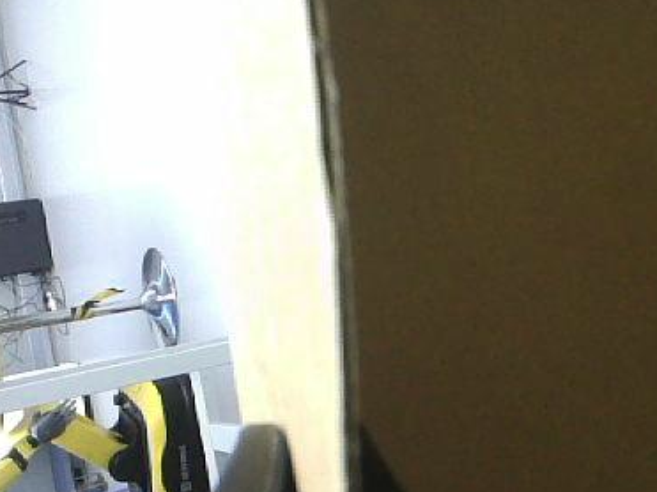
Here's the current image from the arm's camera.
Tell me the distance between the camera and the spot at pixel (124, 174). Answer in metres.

3.33

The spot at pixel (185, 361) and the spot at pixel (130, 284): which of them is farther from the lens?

spot at pixel (130, 284)

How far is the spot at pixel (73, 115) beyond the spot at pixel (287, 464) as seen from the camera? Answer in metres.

3.58

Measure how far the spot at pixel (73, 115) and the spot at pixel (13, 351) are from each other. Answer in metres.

1.30

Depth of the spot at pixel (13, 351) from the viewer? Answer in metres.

4.25

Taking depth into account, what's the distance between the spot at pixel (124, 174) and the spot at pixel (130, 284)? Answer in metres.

0.44

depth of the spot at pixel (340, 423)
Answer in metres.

0.08

